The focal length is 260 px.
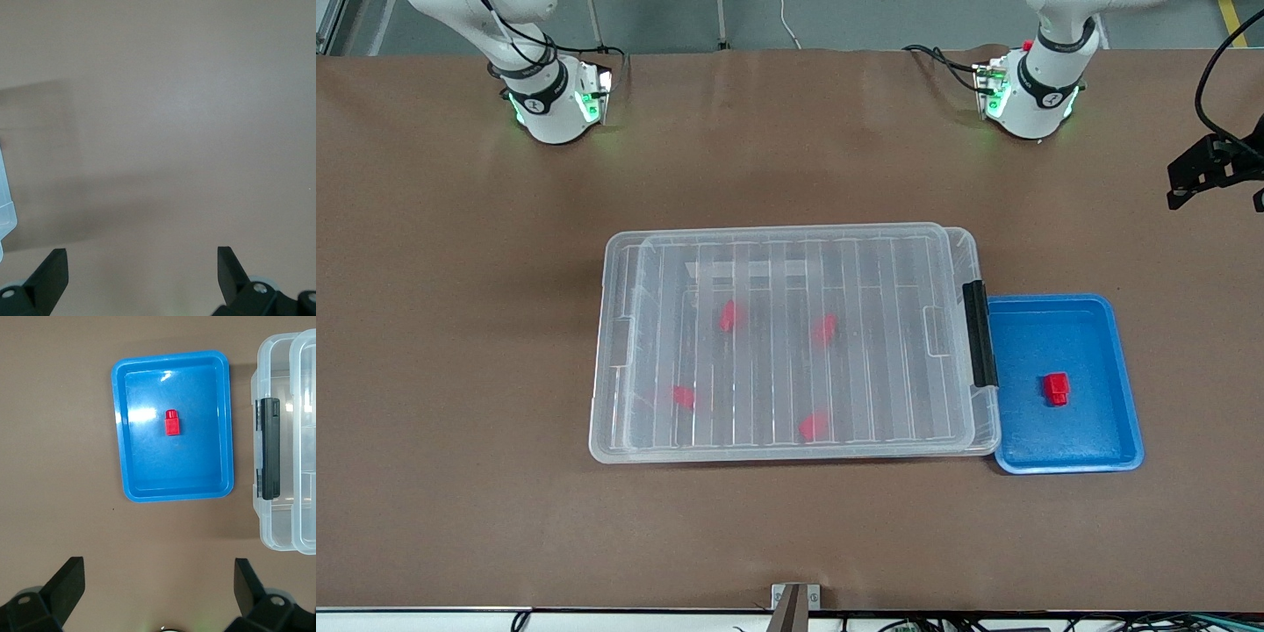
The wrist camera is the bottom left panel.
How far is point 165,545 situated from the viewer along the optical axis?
0.666 meters

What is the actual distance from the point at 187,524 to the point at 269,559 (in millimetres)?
237

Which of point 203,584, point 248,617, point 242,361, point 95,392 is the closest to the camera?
point 248,617

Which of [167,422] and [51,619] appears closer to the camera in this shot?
[51,619]

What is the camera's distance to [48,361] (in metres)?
0.622

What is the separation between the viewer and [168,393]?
60.3cm

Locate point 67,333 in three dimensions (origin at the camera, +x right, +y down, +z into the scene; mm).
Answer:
(-211, -326, 607)

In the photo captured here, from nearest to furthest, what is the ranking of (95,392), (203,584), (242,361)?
(242,361)
(95,392)
(203,584)

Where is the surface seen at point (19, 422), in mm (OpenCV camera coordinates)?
(-342, -128, 653)

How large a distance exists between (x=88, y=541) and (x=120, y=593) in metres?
0.170

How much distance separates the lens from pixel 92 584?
0.706 meters

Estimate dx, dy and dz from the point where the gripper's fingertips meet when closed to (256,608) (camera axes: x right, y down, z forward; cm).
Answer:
(3.9, -1.0, -6.5)

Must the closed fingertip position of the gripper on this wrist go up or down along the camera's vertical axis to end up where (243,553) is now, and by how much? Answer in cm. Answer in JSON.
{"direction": "down", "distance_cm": 14.3}

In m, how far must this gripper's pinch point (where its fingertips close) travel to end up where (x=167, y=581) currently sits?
0.567

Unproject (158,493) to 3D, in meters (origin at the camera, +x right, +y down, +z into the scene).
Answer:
(0.003, 0.048, 0.631)

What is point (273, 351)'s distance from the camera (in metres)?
0.433

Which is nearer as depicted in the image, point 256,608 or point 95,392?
point 256,608

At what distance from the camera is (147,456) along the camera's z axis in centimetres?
63.2

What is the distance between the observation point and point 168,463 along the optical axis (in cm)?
63.0

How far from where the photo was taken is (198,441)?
2.013 ft

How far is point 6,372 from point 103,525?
1.443 feet

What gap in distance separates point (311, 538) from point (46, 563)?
65.8 cm

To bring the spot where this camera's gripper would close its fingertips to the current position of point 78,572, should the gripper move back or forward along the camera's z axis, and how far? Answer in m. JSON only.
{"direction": "back", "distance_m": 0.019}

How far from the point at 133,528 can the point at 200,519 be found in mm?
176

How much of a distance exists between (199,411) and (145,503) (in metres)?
0.265

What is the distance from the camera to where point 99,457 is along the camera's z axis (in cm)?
64.7

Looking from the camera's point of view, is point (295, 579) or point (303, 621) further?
point (295, 579)
